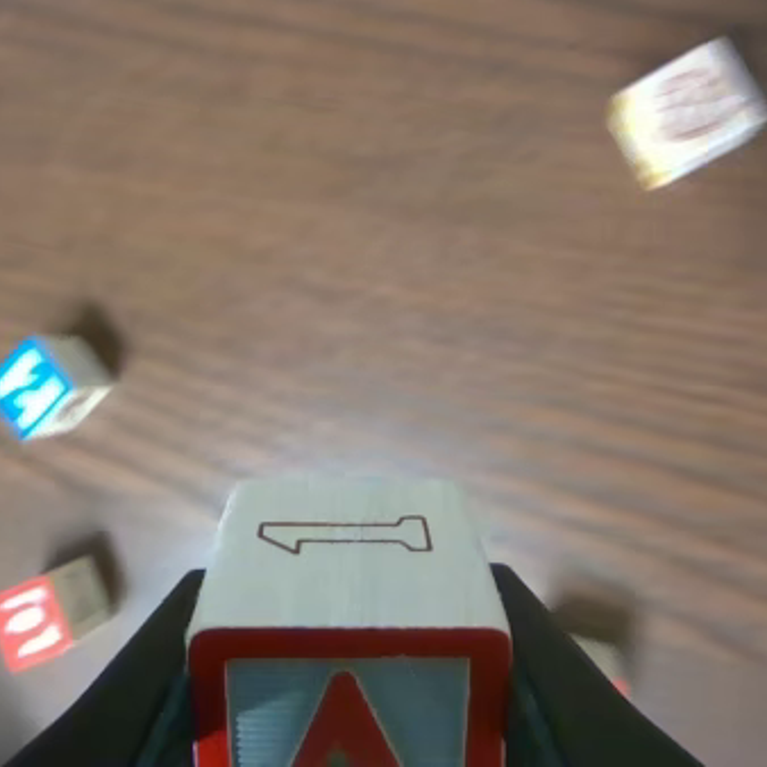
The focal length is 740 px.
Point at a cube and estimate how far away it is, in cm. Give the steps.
Pixel: (51, 384)
Edge pixels: (9, 423), (88, 345)
Size in pixels = √((88 − 9)² + (423 − 345)²) = 111 px
True size ≈ 4.5 cm
Depth = focal length × true size / size in pixels = 740 × 4.5 / 111 = 30.0 cm
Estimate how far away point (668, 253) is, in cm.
25.0
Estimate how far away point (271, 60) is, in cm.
29.1
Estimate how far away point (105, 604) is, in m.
0.314
